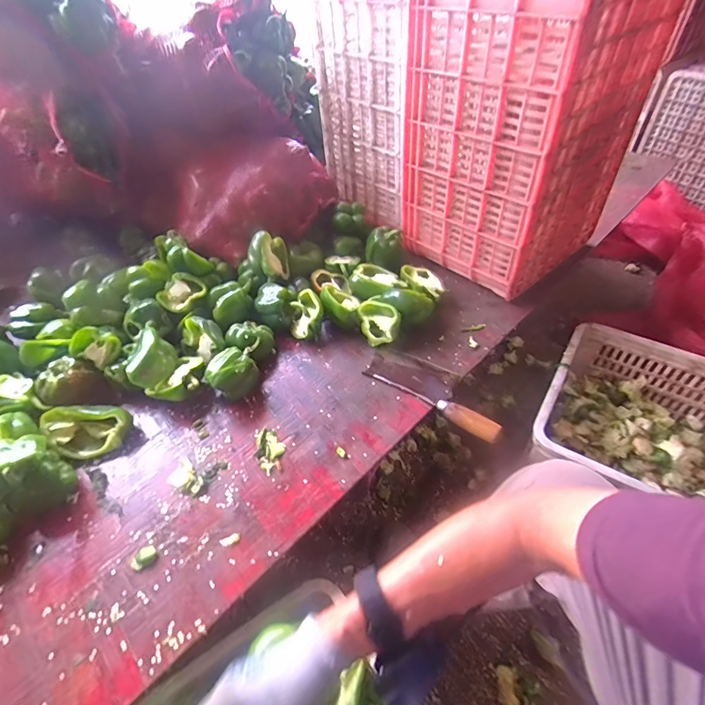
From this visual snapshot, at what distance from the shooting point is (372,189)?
1.01 meters

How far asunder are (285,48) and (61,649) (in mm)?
1181

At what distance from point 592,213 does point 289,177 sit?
0.67 meters

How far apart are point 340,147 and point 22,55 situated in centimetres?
65.4

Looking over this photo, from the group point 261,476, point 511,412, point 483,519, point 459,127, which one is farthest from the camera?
point 511,412

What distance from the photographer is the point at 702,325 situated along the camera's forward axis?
1.10 metres

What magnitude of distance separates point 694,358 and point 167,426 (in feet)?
3.28

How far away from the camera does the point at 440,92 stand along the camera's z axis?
750 millimetres

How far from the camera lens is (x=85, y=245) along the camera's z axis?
3.465 ft

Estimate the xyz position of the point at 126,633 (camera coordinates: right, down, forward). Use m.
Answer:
(-0.259, 0.321, 0.475)

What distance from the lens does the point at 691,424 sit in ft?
2.99

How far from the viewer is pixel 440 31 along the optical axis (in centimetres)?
70.9

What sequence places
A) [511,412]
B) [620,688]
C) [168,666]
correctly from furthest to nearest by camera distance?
[511,412]
[168,666]
[620,688]

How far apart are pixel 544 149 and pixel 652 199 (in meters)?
1.00

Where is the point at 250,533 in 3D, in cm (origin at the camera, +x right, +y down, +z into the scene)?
(-13.5, 23.9, 54.9)

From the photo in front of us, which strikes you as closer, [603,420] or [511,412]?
[603,420]

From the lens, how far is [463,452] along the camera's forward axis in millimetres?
1004

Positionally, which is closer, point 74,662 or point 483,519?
point 483,519

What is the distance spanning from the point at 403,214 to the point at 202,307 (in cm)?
48.5

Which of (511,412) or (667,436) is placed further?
(511,412)

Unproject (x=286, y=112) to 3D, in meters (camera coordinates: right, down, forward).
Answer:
(-0.164, -0.597, 1.031)

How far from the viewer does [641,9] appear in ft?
2.31

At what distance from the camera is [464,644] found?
75.9 centimetres
